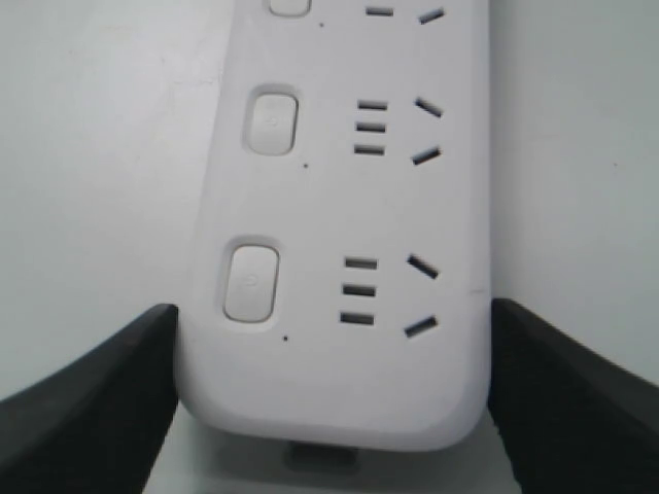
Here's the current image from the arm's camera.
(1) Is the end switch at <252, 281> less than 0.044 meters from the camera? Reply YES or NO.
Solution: NO
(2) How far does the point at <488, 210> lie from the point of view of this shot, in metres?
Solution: 0.115 meters
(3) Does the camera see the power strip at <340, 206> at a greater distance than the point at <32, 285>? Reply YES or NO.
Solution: NO
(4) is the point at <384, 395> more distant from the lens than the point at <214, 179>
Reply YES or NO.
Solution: NO
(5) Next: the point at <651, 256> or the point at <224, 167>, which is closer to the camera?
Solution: the point at <224, 167>
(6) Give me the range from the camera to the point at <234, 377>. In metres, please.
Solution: 0.101 meters
